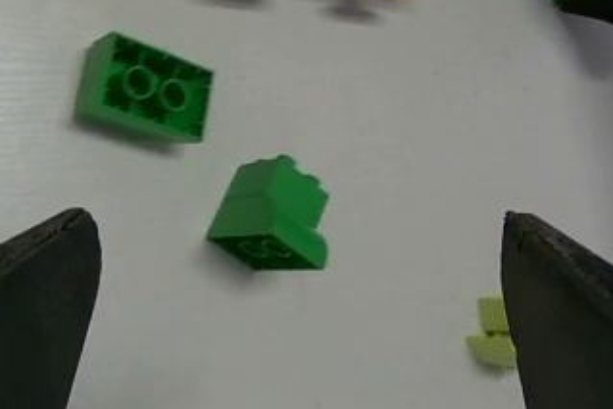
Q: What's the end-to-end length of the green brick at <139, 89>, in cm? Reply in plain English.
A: The physical length of the green brick at <139, 89> comes to roughly 5.1 centimeters.
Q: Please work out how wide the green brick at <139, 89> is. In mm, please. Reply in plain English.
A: The green brick at <139, 89> is approximately 36 millimeters in width.
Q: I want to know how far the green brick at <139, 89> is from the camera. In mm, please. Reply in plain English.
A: The green brick at <139, 89> has a depth from the camera of 302 millimeters.
